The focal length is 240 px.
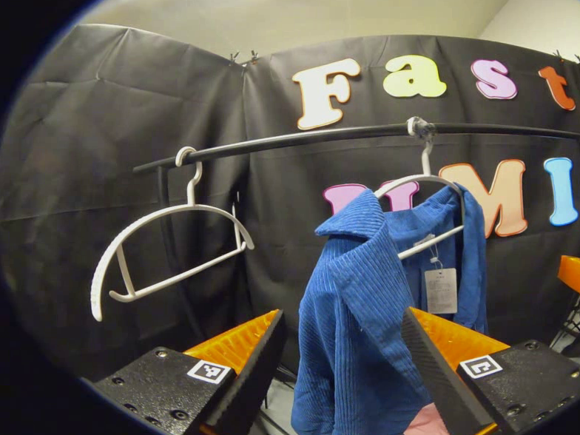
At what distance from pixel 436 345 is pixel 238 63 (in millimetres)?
1285

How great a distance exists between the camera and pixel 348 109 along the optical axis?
72.7 cm

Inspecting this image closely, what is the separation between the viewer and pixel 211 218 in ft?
2.673

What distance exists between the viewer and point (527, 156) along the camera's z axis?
46.8 centimetres

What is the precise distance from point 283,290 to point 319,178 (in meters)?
0.478

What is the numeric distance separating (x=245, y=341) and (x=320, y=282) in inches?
3.25

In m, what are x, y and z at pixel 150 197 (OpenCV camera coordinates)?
(-0.426, -0.061, 0.624)

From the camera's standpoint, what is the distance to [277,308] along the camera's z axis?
33.81 inches

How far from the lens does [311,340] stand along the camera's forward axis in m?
0.192

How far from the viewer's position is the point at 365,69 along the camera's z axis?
69.0 cm

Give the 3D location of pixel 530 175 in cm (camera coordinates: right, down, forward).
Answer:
(78.5, -15.2, 46.5)

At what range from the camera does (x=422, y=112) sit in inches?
24.89

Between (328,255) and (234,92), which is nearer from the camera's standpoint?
(328,255)

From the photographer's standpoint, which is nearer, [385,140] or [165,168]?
[165,168]

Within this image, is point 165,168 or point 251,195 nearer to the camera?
point 165,168

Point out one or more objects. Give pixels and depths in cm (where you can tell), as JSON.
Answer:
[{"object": "black rail", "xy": [312, 139], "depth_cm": 28.6}, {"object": "blue ribbed garment", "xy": [352, 319], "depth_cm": 16.0}, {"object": "empty white hanger", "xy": [163, 246]}]

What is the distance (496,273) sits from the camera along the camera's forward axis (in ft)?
1.744

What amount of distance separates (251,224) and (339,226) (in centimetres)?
72.7
